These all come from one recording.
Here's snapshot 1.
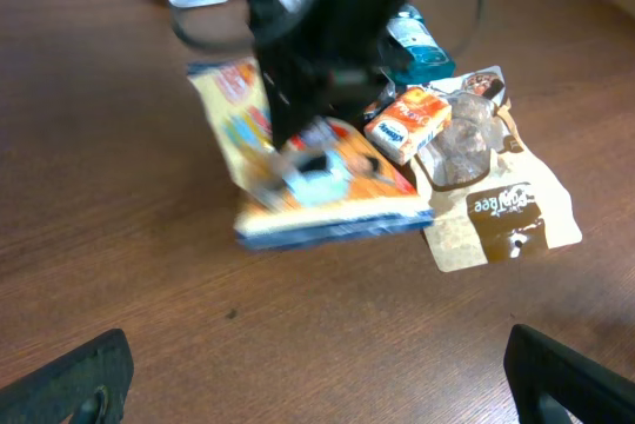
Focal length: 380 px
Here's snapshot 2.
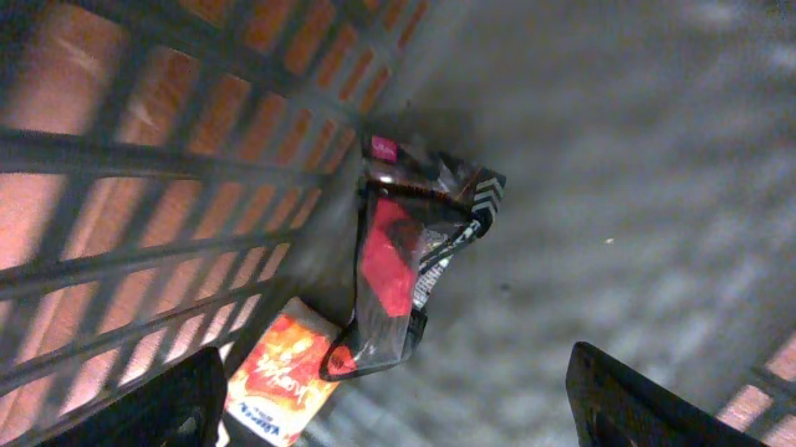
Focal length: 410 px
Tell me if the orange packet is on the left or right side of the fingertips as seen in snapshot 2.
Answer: left
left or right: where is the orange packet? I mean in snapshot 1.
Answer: right
